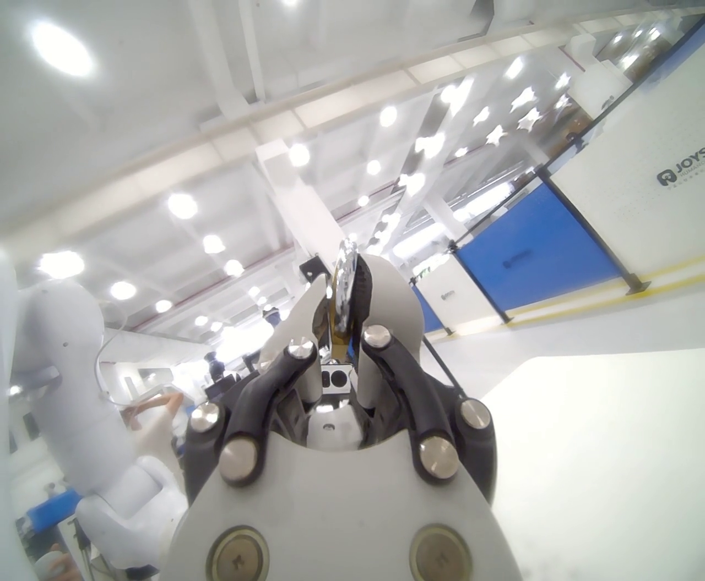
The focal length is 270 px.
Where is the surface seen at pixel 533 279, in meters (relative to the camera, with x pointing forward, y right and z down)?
(2.610, 1.854, -0.006)

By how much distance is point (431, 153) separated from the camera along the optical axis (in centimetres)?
508.3

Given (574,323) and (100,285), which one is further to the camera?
(100,285)

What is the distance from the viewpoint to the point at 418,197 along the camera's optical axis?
19.545ft

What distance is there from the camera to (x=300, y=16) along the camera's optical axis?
2.66 m

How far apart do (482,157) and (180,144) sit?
602.1 cm

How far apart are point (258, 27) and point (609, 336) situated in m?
4.04

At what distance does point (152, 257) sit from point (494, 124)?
7.06 meters

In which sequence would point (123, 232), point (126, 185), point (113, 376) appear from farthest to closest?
point (113, 376) > point (123, 232) > point (126, 185)

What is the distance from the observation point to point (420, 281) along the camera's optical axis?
433.5cm

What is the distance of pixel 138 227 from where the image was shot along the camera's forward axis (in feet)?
11.48

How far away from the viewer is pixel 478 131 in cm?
546.8

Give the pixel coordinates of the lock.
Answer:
(337, 324)

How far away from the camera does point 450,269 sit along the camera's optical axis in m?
3.56

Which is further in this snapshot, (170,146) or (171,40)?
(170,146)

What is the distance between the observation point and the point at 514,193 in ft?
7.53

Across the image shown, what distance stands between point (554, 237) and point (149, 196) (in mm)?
4125

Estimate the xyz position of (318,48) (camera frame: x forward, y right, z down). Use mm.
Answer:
(3036, -362, -2774)
